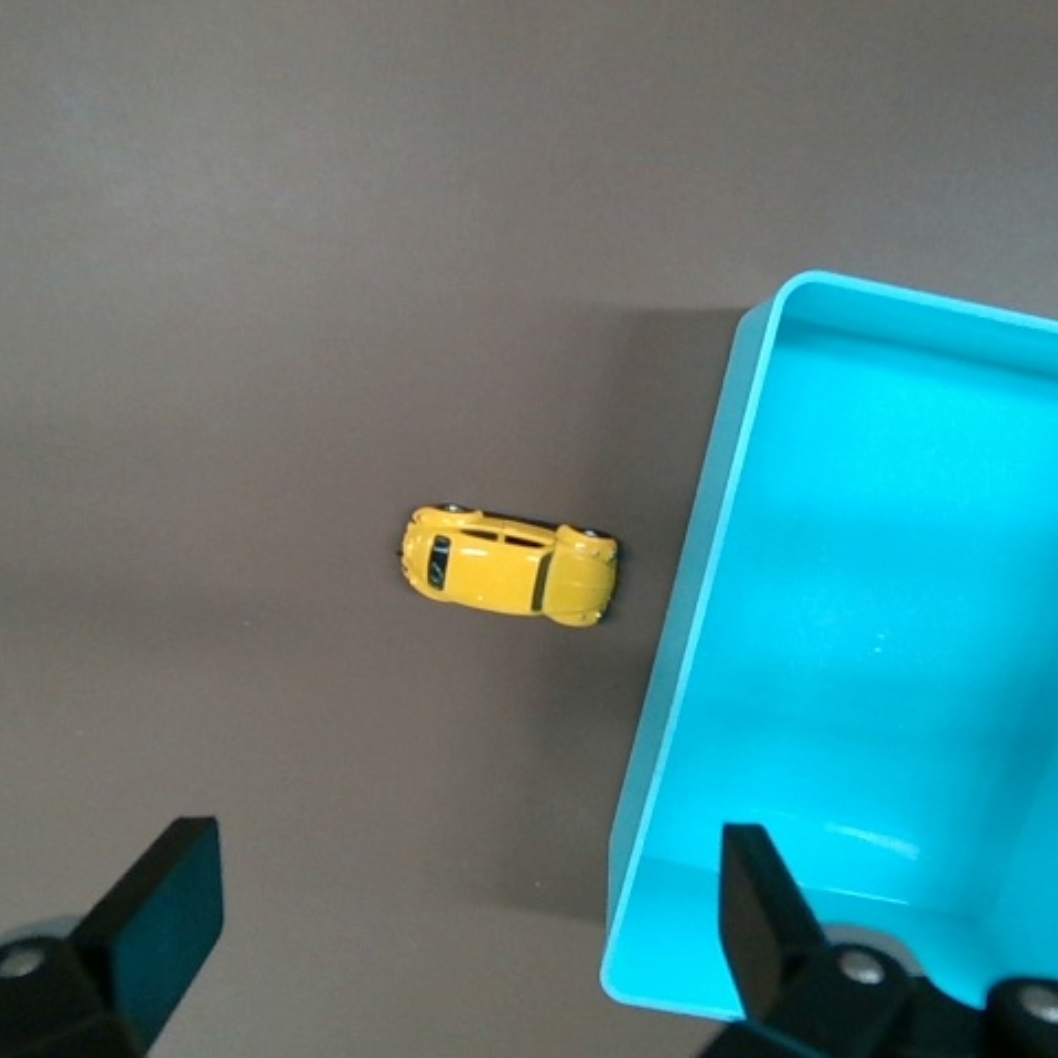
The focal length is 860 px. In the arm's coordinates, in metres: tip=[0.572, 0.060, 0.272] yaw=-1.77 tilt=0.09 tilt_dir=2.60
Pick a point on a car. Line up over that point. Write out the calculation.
Car: pixel (468, 556)
Going straight down, the gripper lands at: (522, 554)
Offset right in the image ~ -0.025 m
Offset up in the image ~ -0.001 m
Image right, in the arm's axes = (cos(yaw), sin(yaw)) = (cos(-1.77), sin(-1.77)) = (-0.198, -0.980)
Image up, in the arm's axes = (-sin(yaw), cos(yaw)) = (0.980, -0.198)
Move = offset right * image right + offset up * image up = -0.025 * (-0.198, -0.980) + (-0.001) * (0.980, -0.198) = (0.004, 0.025) m
Target = tip + move = (0.572, 0.060) + (0.004, 0.025) = (0.576, 0.085) m
Length of the move = sqrt(0.004**2 + 0.025**2) = 0.025 m
Lined up before the move (within 0.02 m)? 0.025 >= 0.02, so no
